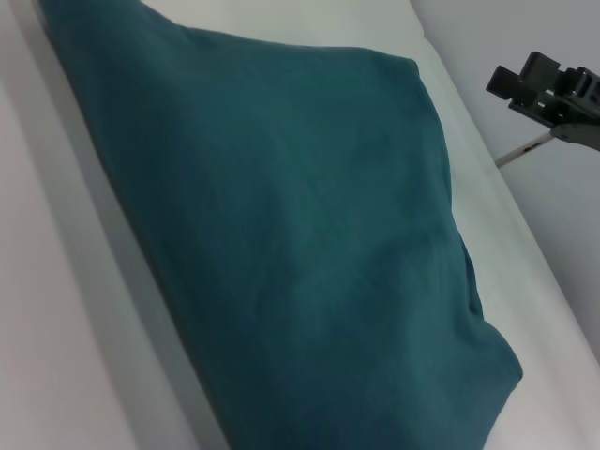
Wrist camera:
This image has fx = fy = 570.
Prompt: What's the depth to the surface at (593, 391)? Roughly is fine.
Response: 0.62 metres.

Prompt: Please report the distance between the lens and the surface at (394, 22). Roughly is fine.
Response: 0.68 metres.

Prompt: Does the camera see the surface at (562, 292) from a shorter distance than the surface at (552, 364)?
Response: No.

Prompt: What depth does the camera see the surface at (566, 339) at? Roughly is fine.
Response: 0.62 metres.

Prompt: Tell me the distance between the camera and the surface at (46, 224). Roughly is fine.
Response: 0.19 metres.

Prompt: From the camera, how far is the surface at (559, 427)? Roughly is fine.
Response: 0.48 metres.

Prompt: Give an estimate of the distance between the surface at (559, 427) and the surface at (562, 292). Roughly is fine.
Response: 0.26 metres.

